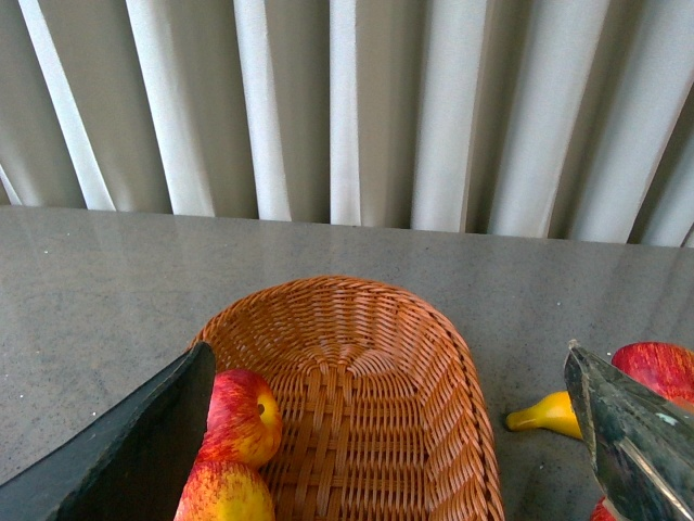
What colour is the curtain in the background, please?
Off-white or light grey
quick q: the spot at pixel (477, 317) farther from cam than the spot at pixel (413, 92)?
Nope.
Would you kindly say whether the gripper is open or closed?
It is open.
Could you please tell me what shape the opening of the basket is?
The basket's opening is a rounded oval.
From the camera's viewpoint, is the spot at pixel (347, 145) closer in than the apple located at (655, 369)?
Nope.
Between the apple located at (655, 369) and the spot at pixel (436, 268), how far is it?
11.3 inches.
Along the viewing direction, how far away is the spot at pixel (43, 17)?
21.5 inches.
